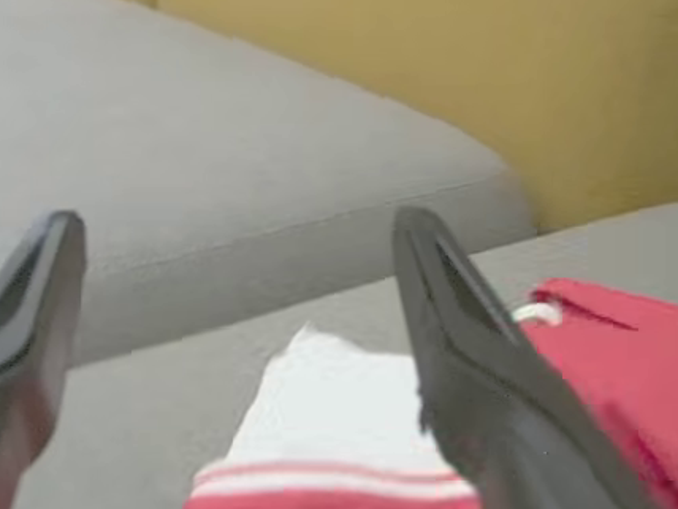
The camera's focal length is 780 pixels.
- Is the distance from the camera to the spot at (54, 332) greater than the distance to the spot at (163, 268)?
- no
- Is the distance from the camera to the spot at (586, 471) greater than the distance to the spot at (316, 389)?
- no
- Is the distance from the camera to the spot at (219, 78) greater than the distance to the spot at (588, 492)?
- yes
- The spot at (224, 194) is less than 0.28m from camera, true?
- no
